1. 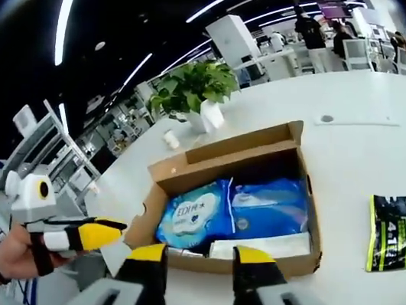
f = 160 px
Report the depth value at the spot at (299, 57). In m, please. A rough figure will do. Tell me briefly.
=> 2.1 m, roughly.
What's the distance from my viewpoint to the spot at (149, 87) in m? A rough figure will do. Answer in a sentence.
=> It's 5.9 m away.
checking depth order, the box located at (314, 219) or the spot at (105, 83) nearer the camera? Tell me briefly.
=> Looks like the box located at (314, 219).
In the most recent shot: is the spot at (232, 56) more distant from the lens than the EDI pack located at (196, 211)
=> Yes.
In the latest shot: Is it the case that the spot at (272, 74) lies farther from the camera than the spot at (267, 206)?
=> Yes.
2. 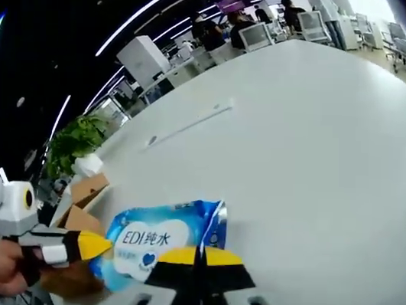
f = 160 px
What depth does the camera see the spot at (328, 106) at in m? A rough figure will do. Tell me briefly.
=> 0.2 m, roughly.
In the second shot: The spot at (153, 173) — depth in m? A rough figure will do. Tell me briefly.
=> Close to 0.3 m.
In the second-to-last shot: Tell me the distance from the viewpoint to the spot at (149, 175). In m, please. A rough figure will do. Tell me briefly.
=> Somewhere near 0.6 m.
